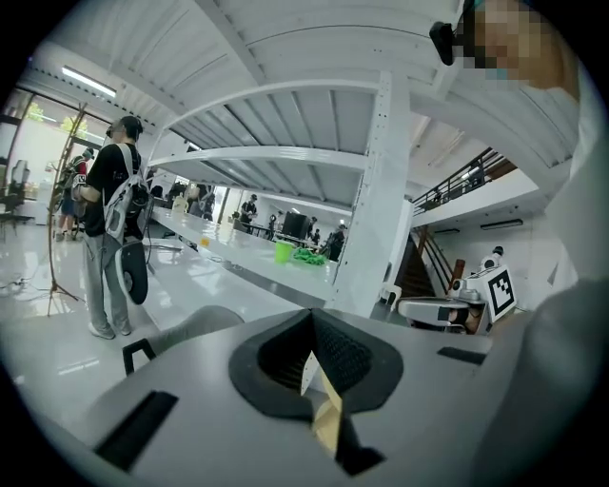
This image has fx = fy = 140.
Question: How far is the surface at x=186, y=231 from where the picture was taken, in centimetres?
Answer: 61.9 cm

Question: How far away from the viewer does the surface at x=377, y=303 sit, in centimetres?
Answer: 245.1 cm

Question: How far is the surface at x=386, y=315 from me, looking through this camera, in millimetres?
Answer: 2024 mm

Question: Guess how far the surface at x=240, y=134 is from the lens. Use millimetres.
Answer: 1035 mm

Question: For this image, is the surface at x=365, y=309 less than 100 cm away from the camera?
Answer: yes

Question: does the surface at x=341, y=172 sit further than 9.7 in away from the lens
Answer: yes

